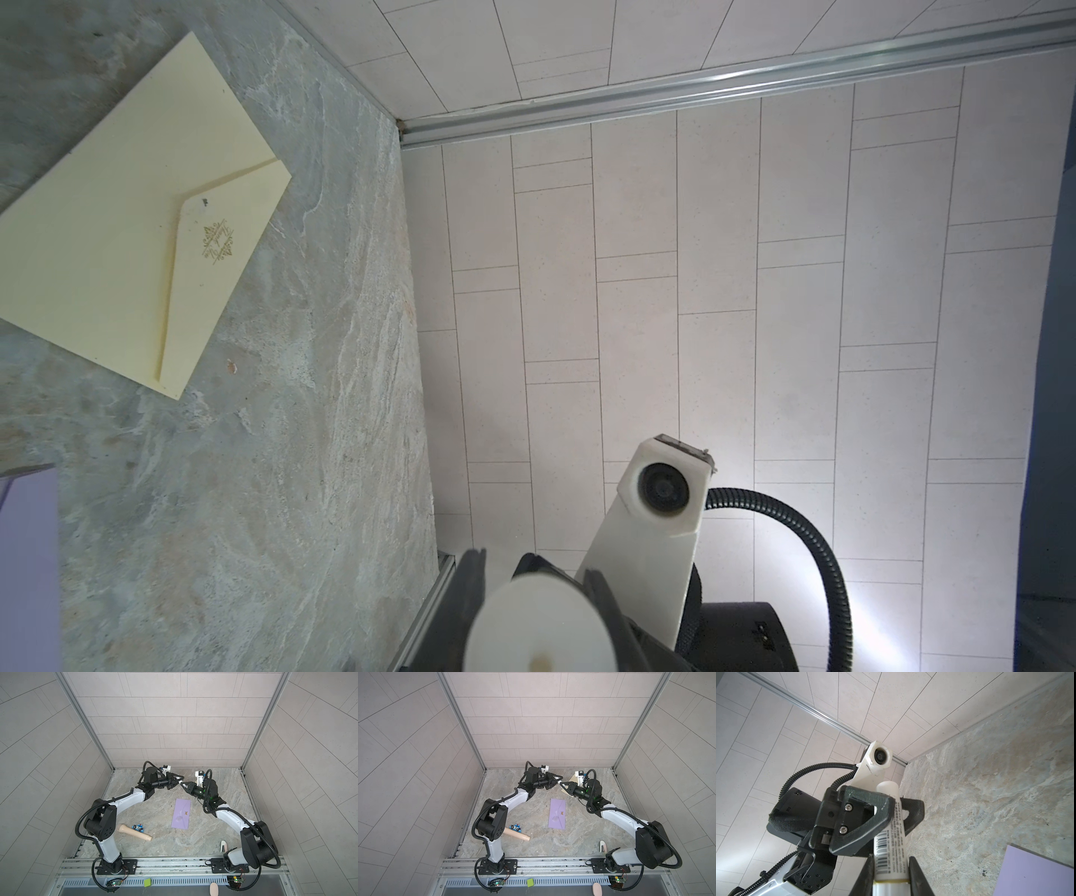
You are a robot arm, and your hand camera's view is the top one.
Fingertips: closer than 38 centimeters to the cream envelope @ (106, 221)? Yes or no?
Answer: yes
